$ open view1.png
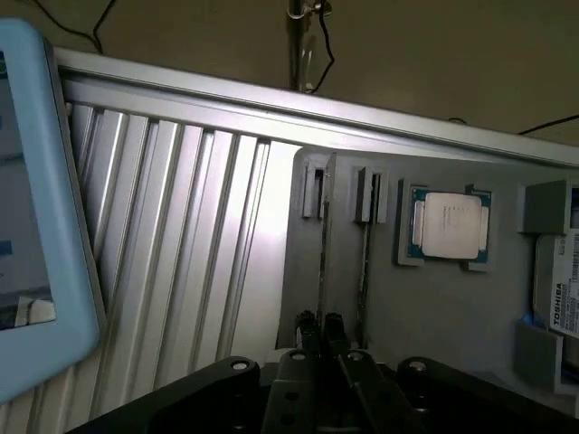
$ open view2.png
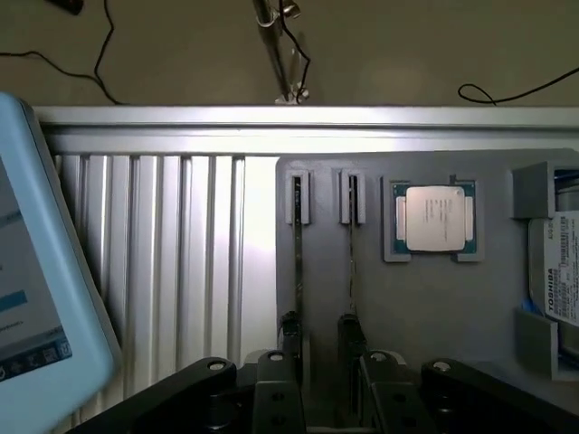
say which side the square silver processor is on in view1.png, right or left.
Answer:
Right.
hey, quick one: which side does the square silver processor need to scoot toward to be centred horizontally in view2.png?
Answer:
Left.
